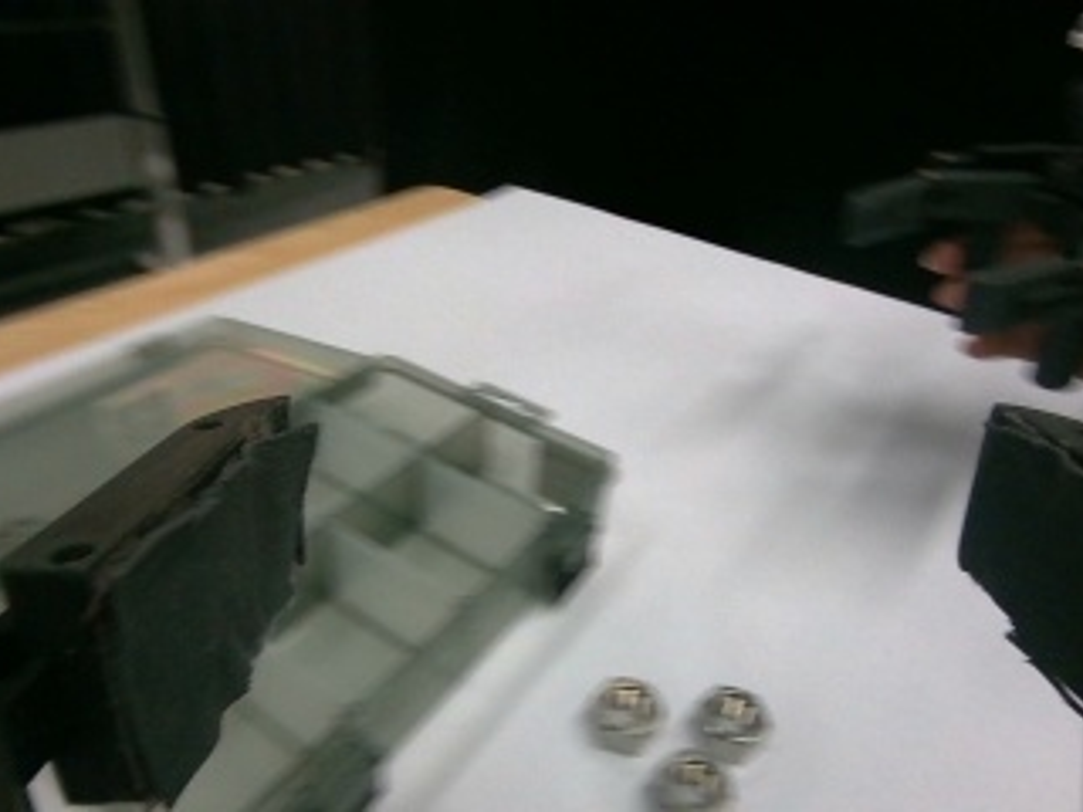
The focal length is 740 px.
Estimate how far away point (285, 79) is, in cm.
203.9
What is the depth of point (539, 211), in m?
0.649
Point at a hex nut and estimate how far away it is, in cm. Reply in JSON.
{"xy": [627, 708], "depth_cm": 24.3}
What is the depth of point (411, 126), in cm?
136.1
